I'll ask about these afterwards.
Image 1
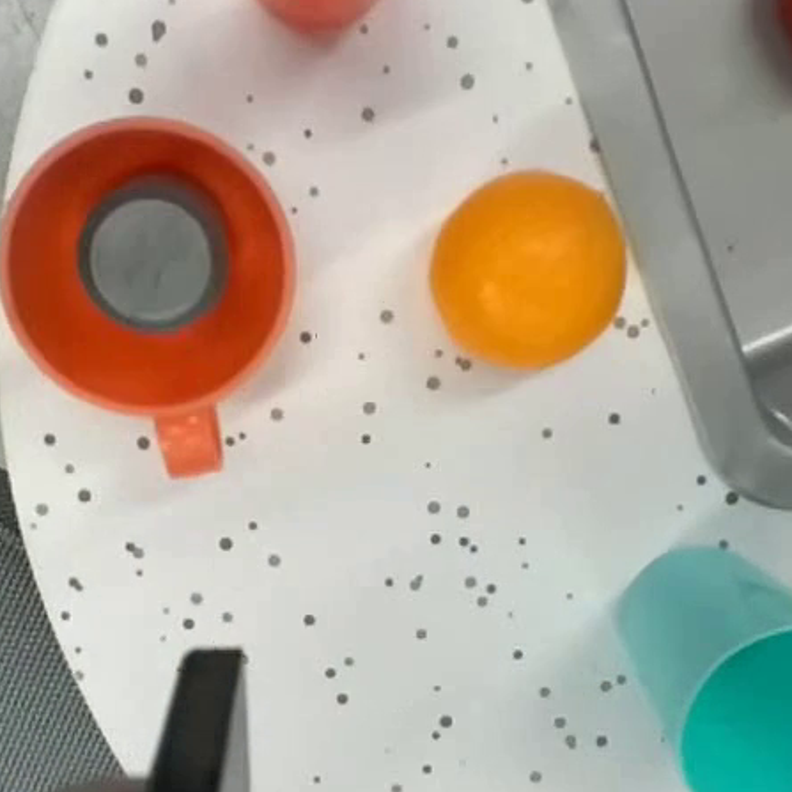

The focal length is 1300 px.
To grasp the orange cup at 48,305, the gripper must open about 5.7 cm.
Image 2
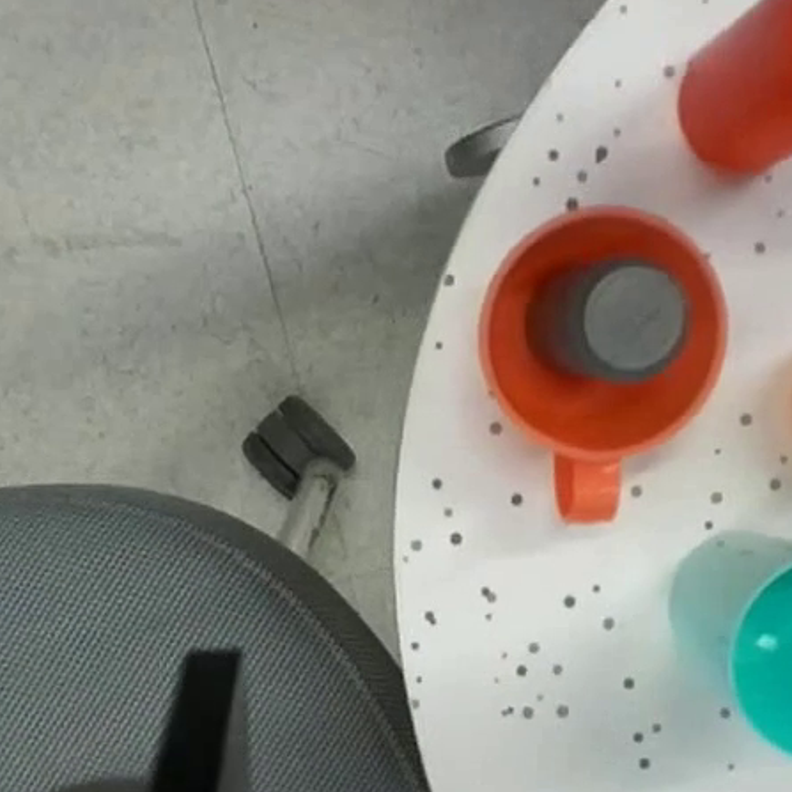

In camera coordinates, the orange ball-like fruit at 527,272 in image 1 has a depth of 26.5 cm.
